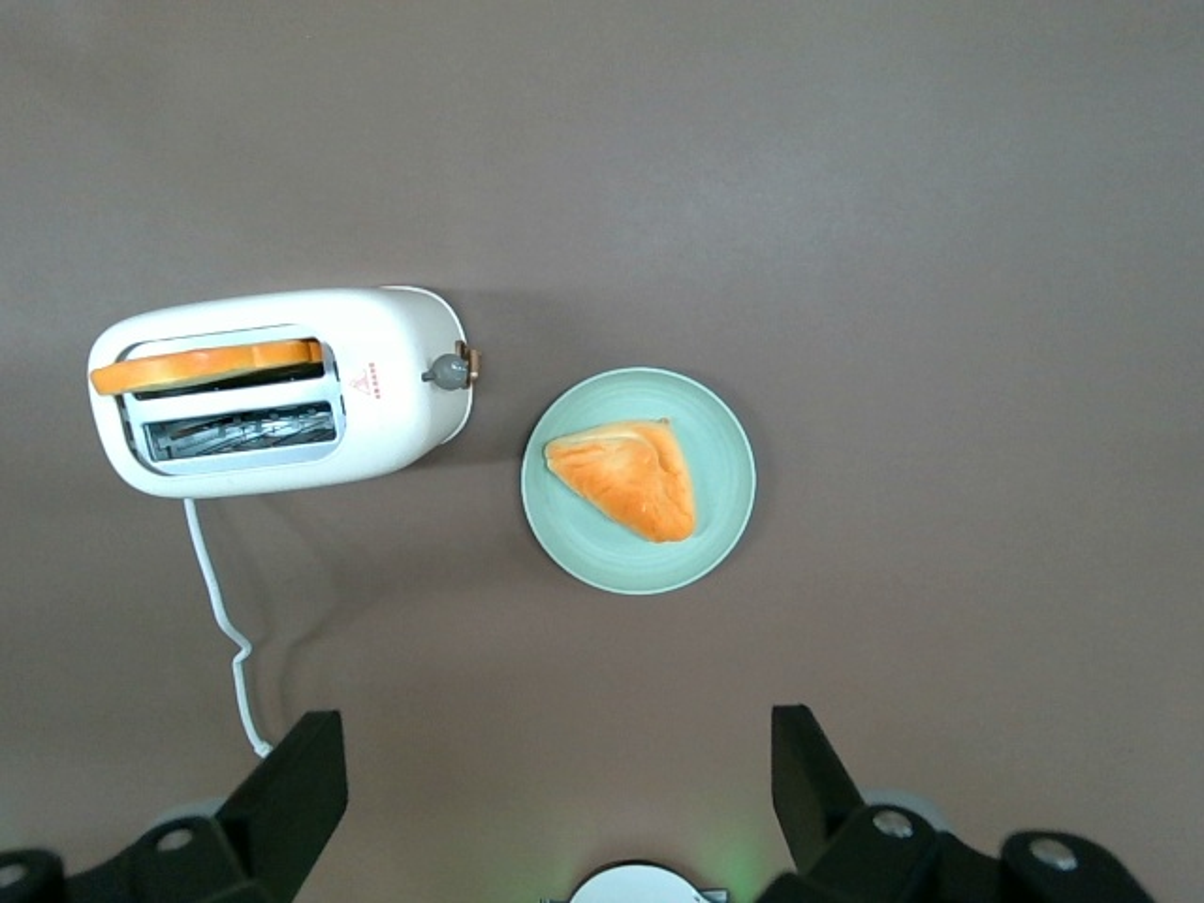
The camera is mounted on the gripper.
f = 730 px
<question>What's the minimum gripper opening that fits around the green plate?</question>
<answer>Somewhere near 0.199m.</answer>
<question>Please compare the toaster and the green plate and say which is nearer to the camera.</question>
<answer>The nearer one is the toaster.</answer>
